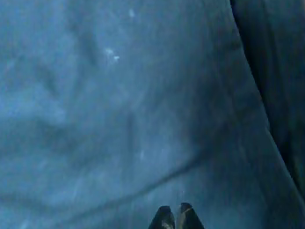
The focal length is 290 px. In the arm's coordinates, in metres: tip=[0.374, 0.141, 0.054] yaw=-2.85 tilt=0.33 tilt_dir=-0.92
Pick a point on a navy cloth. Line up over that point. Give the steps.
Navy cloth: pixel (71, 99)
Spot straight below the gripper: (188, 171)
Error right in the image ≈ -0.066 m
Error up in the image ≈ 0.040 m
Image right, in the arm's axes = (cos(yaw), sin(yaw)) = (cos(-2.85), sin(-2.85)) = (-0.958, -0.287)
Image up, in the arm's axes = (-sin(yaw), cos(yaw)) = (0.287, -0.958)
Move = error right · image right + error up · image up = -0.066 · (-0.958, -0.287) + 0.040 · (0.287, -0.958) = (0.075, -0.019) m
Target = tip + move = (0.374, 0.141) + (0.075, -0.019) = (0.449, 0.122) m
Length of the move = √(0.075² + (-0.019)²) = 0.077 m
Lined up already (within 0.02 m)? 0.077 ≥ 0.02, so no
